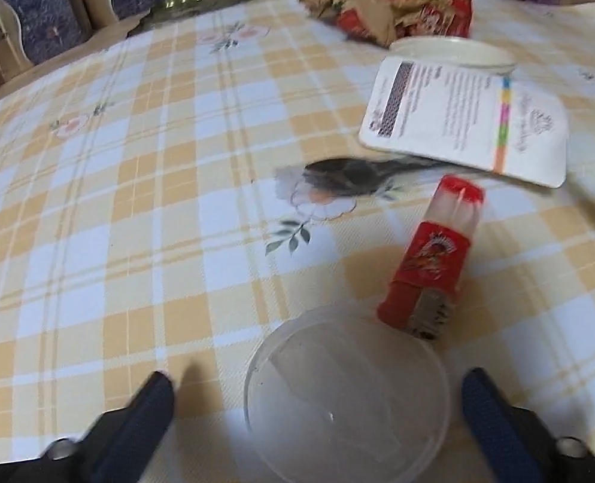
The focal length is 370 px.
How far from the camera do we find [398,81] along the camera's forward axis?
0.611 ft

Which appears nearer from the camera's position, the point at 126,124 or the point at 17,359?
the point at 17,359

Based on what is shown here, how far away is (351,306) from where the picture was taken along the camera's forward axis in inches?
5.30

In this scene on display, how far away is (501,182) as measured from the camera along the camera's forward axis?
6.61 inches

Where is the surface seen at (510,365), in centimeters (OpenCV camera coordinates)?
(7.8, 4.5, 11.4)

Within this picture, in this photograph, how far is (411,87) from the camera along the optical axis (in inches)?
7.18

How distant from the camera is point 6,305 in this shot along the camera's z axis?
0.486 ft

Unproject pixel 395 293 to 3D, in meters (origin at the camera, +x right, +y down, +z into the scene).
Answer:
(0.034, 0.018, 0.122)

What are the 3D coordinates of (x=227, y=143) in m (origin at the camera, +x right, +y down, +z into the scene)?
(-0.039, -0.055, 0.199)

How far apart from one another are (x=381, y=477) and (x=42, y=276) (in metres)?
0.179

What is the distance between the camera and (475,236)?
149 mm

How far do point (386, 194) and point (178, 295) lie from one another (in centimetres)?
10.2

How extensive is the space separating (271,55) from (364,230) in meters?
0.188

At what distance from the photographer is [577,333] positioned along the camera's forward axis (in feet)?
0.382

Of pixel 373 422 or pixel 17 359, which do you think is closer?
pixel 373 422

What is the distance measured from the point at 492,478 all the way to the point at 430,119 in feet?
0.536

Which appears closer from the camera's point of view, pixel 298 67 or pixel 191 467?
pixel 191 467

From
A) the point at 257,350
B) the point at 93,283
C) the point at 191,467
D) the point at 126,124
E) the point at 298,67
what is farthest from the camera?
the point at 298,67

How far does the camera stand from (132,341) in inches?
5.23

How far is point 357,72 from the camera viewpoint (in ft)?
0.786

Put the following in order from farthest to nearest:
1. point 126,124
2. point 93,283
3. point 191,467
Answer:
point 126,124 > point 93,283 > point 191,467

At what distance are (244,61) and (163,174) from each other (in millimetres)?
132

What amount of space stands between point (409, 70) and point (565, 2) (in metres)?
0.659
